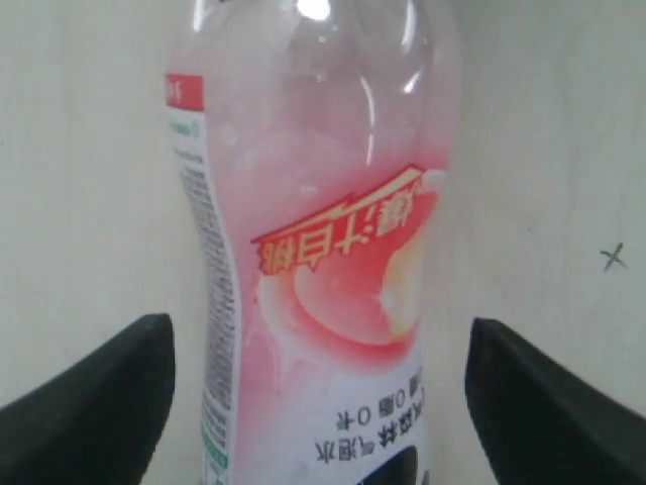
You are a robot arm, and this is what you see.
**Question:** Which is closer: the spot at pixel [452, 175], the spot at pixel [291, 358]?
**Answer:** spot at pixel [291, 358]

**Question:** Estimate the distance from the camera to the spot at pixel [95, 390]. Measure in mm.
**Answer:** 81

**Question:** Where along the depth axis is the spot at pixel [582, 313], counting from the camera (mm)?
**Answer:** 162

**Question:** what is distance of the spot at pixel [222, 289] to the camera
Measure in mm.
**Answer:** 119

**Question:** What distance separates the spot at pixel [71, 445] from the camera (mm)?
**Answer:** 72

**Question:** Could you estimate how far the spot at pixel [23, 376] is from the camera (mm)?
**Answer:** 204

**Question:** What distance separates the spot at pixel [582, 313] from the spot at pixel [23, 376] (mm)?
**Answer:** 212

